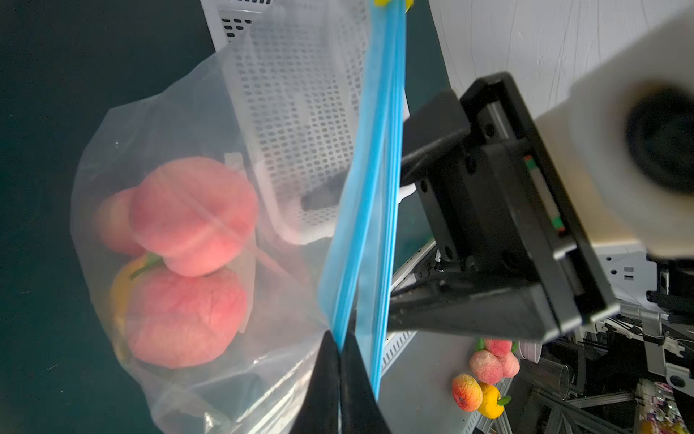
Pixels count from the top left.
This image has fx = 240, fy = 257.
(1) How far is pixel 438,314 from where the picture was taken? Reply in plain English.
Solution: About 99 millimeters from the camera.
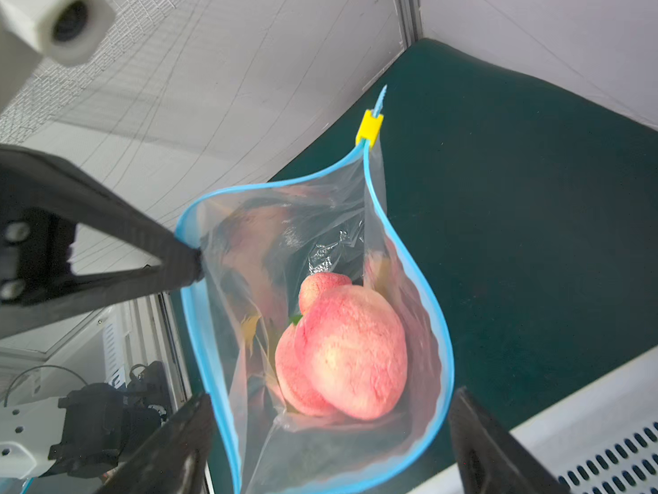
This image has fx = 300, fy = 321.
(2) How far is pixel 96,438 from where the picture was taken? Reply in plain English.
Solution: About 337 millimeters from the camera.
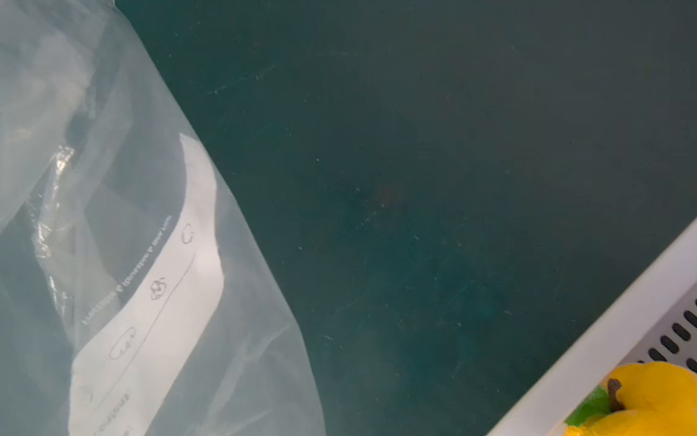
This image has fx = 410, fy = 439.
(3) How far is pixel 593,424 from where the picture was taken? Reply in plain English.
Solution: About 183 millimeters from the camera.
